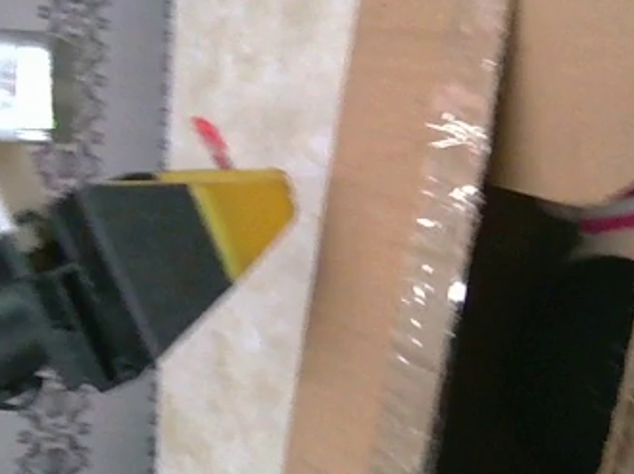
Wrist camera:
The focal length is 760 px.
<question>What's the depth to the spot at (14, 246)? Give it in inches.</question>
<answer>10.3</answer>
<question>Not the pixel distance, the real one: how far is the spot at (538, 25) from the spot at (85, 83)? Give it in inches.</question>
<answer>26.0</answer>
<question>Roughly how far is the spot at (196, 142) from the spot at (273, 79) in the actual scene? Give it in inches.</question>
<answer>5.2</answer>
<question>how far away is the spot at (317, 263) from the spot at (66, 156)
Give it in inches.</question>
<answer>22.5</answer>
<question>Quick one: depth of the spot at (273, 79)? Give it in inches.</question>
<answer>23.5</answer>
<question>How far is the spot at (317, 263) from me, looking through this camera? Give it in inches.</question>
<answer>10.6</answer>
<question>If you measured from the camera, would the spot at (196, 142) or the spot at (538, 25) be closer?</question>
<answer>spot at (538, 25)</answer>
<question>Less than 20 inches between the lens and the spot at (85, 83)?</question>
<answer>no</answer>
